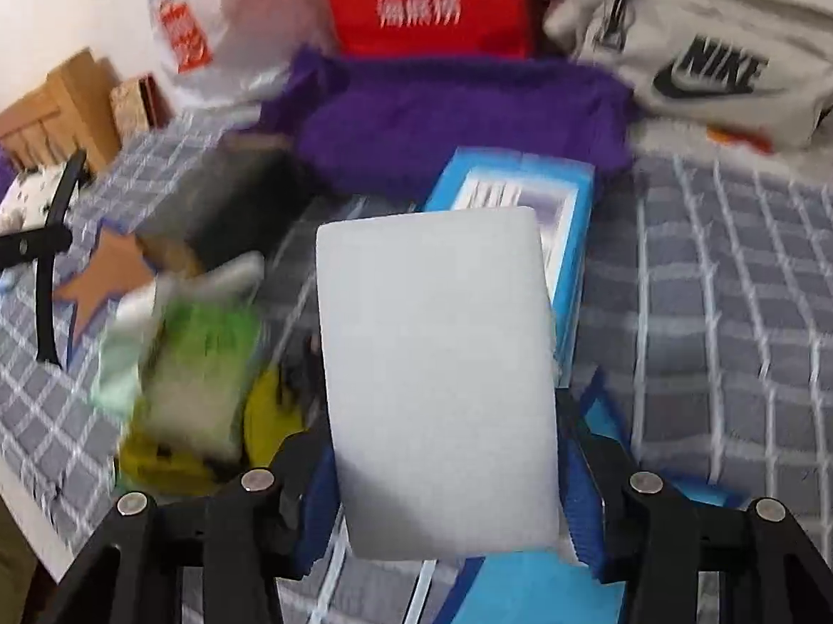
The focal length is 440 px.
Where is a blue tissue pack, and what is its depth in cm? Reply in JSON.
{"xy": [480, 178], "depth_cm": 24.9}
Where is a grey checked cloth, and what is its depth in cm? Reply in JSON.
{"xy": [757, 326], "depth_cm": 22.3}
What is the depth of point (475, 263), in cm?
10.3
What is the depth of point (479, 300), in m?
0.101
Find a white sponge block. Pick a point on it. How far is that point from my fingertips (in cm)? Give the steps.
Where the fingertips would meet: at (456, 405), depth ≈ 12.9 cm
White sponge block: at (437, 326), depth ≈ 10.0 cm
Forward = object depth - fingertip depth = 10.0 - 12.9 = -2.9 cm
Right of the fingertips ≈ -0.5 cm
Down from the fingertips ≈ -2.7 cm
Straight-line distance = √(forward² + right² + down²) = √((-2.9)² + (-0.5)² + (-2.7)²) = 4.0 cm
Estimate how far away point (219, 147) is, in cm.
31.4
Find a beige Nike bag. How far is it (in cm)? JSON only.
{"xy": [702, 49], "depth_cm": 32.2}
